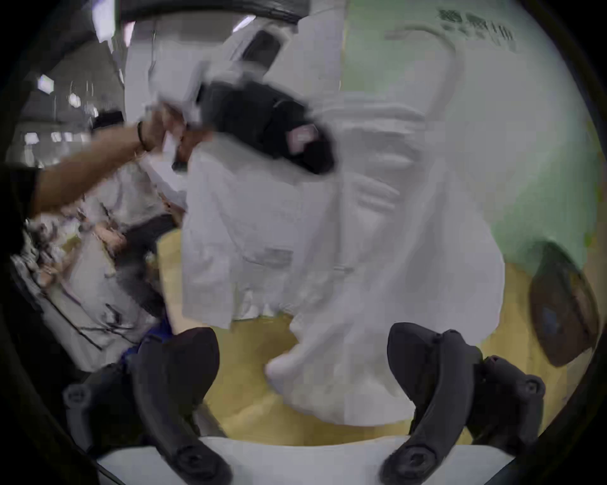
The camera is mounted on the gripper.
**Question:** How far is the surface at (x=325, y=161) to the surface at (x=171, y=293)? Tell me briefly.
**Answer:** Roughly 37 cm in a straight line.

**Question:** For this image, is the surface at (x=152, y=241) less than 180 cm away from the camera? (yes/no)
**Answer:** yes

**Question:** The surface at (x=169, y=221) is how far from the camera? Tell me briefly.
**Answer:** Estimated at 92 cm.

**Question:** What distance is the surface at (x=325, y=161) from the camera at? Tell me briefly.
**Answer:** I'd estimate 13 cm.

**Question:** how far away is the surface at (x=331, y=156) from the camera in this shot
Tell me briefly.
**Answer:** Depth: 12 cm.

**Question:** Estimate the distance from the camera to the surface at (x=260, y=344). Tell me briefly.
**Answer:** The depth is 23 cm.

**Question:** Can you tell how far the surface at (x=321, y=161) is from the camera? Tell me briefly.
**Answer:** Depth: 13 cm.

